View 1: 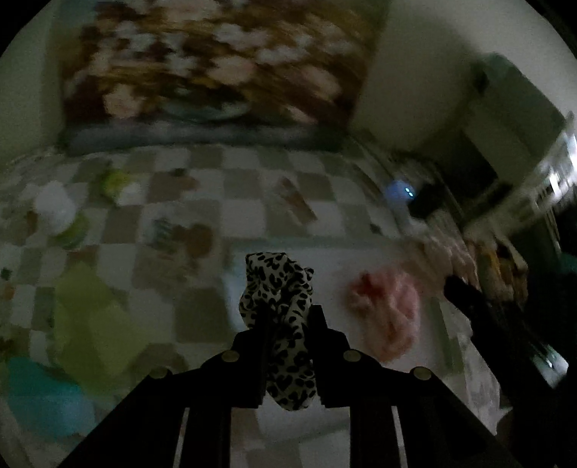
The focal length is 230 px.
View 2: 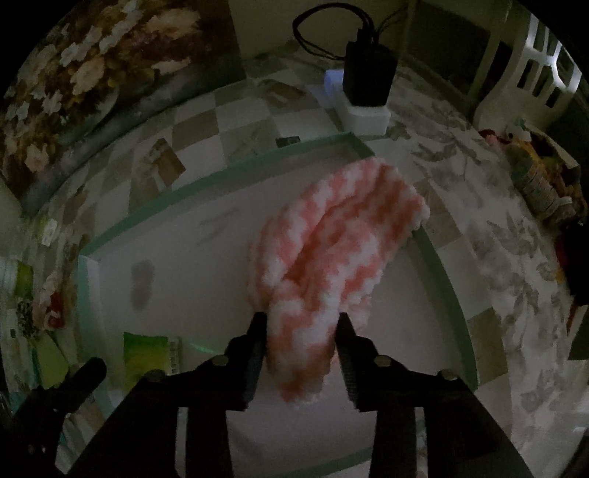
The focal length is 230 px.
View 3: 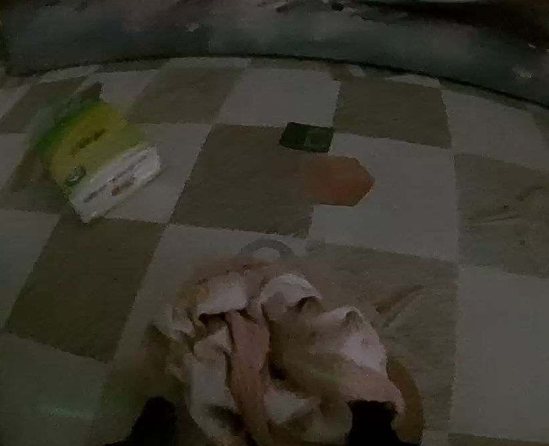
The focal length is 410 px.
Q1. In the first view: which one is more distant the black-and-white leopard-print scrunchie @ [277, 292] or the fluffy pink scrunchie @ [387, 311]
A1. the fluffy pink scrunchie

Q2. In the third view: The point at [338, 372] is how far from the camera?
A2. 102 mm

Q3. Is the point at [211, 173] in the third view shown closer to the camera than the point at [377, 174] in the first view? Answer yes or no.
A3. yes

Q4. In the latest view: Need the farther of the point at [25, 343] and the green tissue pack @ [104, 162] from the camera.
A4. the green tissue pack @ [104, 162]

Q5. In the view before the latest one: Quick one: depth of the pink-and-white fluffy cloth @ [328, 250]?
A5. 137 mm

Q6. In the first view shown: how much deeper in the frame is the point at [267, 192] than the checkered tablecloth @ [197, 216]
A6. 49 mm

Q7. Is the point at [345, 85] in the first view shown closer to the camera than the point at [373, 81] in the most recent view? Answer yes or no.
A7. no

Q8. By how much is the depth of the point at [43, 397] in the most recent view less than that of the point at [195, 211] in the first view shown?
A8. 179 mm

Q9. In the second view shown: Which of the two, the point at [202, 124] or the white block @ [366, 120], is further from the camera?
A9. the point at [202, 124]

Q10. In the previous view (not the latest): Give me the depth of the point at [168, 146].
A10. 212 mm

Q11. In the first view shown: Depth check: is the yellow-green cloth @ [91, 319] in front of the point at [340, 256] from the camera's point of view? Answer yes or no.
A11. yes

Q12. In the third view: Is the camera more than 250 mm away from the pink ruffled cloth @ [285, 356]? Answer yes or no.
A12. no

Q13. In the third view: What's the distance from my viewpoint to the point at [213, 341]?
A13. 112 mm

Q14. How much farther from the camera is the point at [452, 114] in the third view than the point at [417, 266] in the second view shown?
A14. 55 mm

